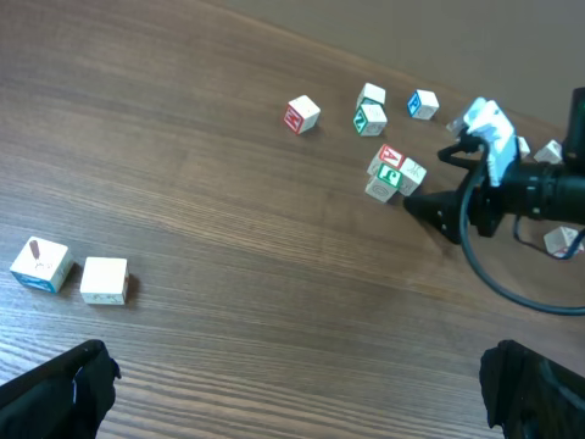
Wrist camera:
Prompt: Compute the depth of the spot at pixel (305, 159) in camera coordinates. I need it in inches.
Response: 18.8 inches

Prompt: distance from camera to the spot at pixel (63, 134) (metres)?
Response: 0.403 metres

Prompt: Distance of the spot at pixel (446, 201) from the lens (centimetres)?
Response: 40.7 centimetres

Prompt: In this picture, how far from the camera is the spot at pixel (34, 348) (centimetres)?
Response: 30.4 centimetres

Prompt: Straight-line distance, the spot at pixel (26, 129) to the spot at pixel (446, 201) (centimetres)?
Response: 42.8 centimetres

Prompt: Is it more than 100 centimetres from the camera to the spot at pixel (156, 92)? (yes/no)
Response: no

